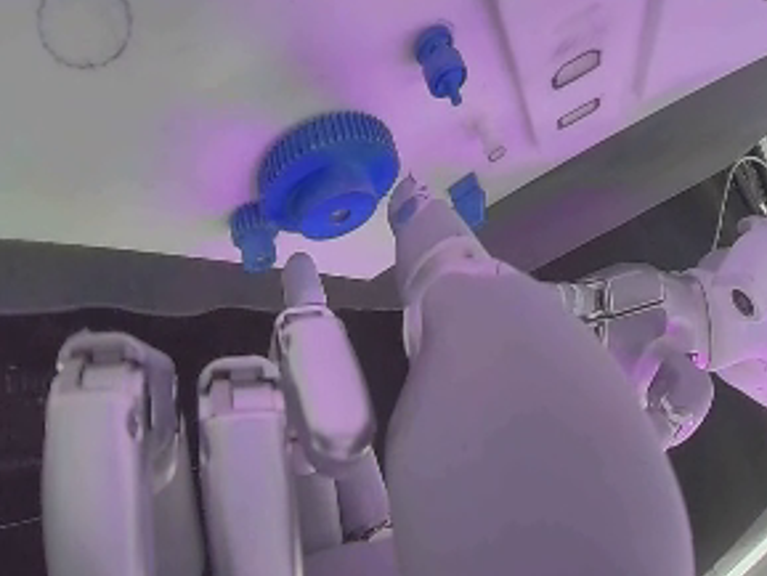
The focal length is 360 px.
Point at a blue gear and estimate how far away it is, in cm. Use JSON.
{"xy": [322, 179], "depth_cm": 12.8}
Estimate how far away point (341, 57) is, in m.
0.102
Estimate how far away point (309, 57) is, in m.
0.097
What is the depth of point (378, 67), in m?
0.112
